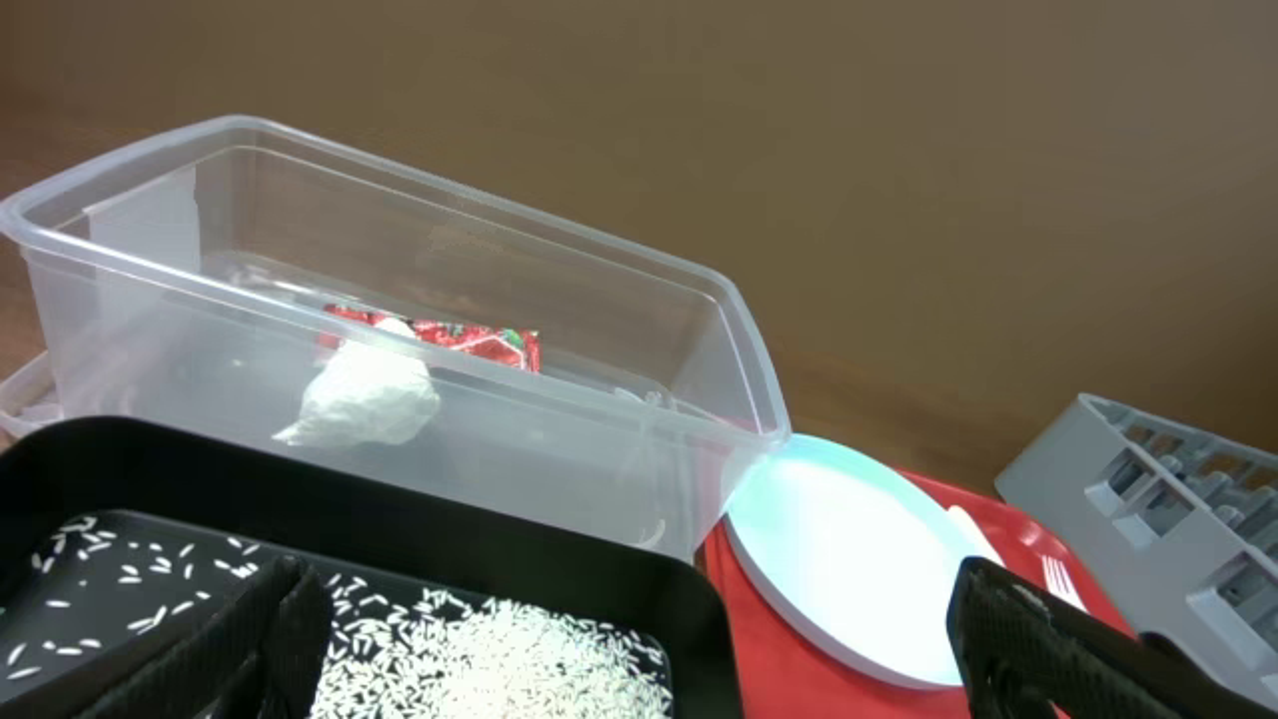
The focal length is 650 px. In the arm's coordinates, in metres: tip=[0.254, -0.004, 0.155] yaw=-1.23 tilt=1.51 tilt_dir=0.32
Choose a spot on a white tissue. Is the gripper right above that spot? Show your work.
White tissue: pixel (370, 400)
Spot straight below the gripper: below the picture
Error right in the picture: about -0.078 m
Error up in the picture: about 0.149 m
Picture right, in the arm's axes = (cos(yaw), sin(yaw)) = (cos(-1.23), sin(-1.23)) = (0.334, -0.942)
Picture up, in the arm's axes = (-sin(yaw), cos(yaw)) = (0.942, 0.334)
Move = error right * picture right + error up * picture up = -0.078 * (0.334, -0.942) + 0.149 * (0.942, 0.334) = (0.114, 0.123) m
Target = tip + move = (0.254, -0.004) + (0.114, 0.123) = (0.368, 0.119) m
Length of the move = sqrt(0.114^2 + 0.123^2) = 0.168 m
Lined up (within 0.02 m)? 0.168 >= 0.02, so no
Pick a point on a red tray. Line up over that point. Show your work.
Red tray: pixel (795, 686)
Spot straight below the gripper: below the picture
Error right in the picture: about 0.140 m
Error up in the picture: about 0.120 m
Picture right, in the arm's axes = (cos(yaw), sin(yaw)) = (cos(-1.23), sin(-1.23)) = (0.334, -0.942)
Picture up, in the arm's axes = (-sin(yaw), cos(yaw)) = (0.942, 0.334)
Move = error right * picture right + error up * picture up = 0.140 * (0.334, -0.942) + 0.120 * (0.942, 0.334) = (0.160, -0.092) m
Target = tip + move = (0.254, -0.004) + (0.160, -0.092) = (0.414, -0.096) m
Length of the move = sqrt(0.160^2 + (-0.092)^2) = 0.185 m
Lined up already (within 0.02 m)? 0.185 >= 0.02, so no
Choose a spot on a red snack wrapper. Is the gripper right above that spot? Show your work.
Red snack wrapper: pixel (512, 340)
Spot straight below the gripper: below the picture
Error right in the picture: about -0.037 m
Error up in the picture: about 0.308 m
Picture right, in the arm's axes = (cos(yaw), sin(yaw)) = (cos(-1.23), sin(-1.23)) = (0.334, -0.942)
Picture up, in the arm's axes = (-sin(yaw), cos(yaw)) = (0.942, 0.334)
Move = error right * picture right + error up * picture up = -0.037 * (0.334, -0.942) + 0.308 * (0.942, 0.334) = (0.278, 0.138) m
Target = tip + move = (0.254, -0.004) + (0.278, 0.138) = (0.532, 0.134) m
Length of the move = sqrt(0.278^2 + 0.138^2) = 0.310 m
Lined up (within 0.02 m)? 0.310 >= 0.02, so no
